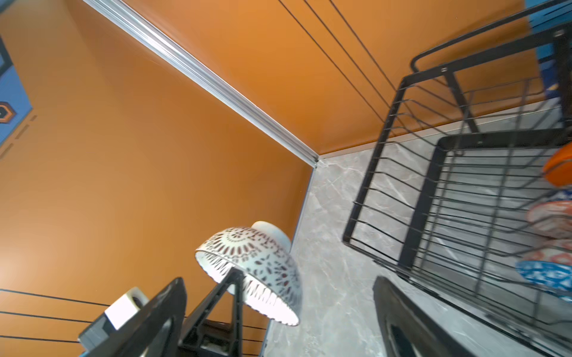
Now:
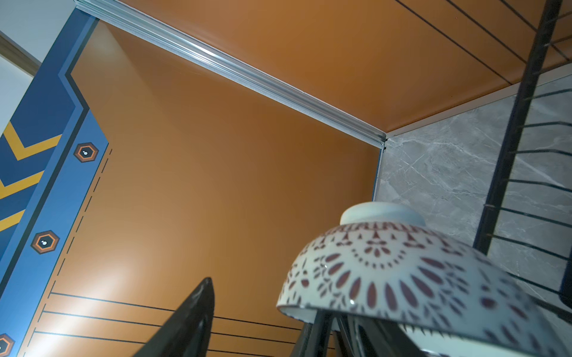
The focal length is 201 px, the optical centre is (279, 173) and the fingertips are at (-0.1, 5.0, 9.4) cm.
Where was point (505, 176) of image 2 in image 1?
[366, 186]
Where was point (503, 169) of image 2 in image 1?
[366, 181]
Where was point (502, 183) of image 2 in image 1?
[364, 189]
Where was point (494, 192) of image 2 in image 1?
[359, 195]
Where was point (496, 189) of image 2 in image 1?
[361, 193]
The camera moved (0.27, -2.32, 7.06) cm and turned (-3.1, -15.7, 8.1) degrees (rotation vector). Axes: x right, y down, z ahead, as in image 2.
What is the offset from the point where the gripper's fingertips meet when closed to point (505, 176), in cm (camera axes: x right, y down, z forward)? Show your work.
In image 1: (366, 186)
Lens distortion: small
With the camera's turn undone = (366, 186) rotated by (3.1, 15.7, -8.1) degrees = (443, 157)
Shift in x = 443 - 505 = -62 px
Pixels from centre = 443 - 279 = 164 px
Depth = (focal length * move right - pixels from centre * move ahead) / shift = (201 * 0.27 - 164 * 7.06) / (-62) = (54.27 - 1157.84) / (-62) = -1103.57 / (-62) = 17.8 cm
Right of the camera = (x - centre x) * depth / focal length = (505 - 279) * 17.8 / 201 = 20.0 cm
Down from the camera = (y - centre y) * depth / focal length = (176 - 173) * 17.8 / 201 = 0.3 cm
Offset = (right, down, depth) - fingertips = (20.0, 0.3, 17.8) - (-0.1, 5.0, 9.4) = (20.1, -4.7, 8.4) cm
Would closing now pinch that exact spot? no
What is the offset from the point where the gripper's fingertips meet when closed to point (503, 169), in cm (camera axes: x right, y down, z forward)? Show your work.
In image 1: (366, 181)
Lens distortion: small
With the camera's turn undone = (366, 181) rotated by (3.1, 15.7, -8.1) degrees = (442, 152)
Shift in x = 442 - 503 = -61 px
Pixels from centre = 442 - 279 = 163 px
Depth = (focal length * move right - pixels from centre * move ahead) / shift = (201 * 0.27 - 163 * 7.06) / (-61) = (54.27 - 1150.78) / (-61) = -1096.51 / (-61) = 18.0 cm
Right of the camera ~ 20.2 cm
Down from the camera ~ -0.3 cm
Offset = (right, down, depth) - fingertips = (20.2, -0.3, 18.0) - (-0.1, 5.0, 9.4) = (20.3, -5.3, 8.6) cm
Would closing now pinch that exact spot? no
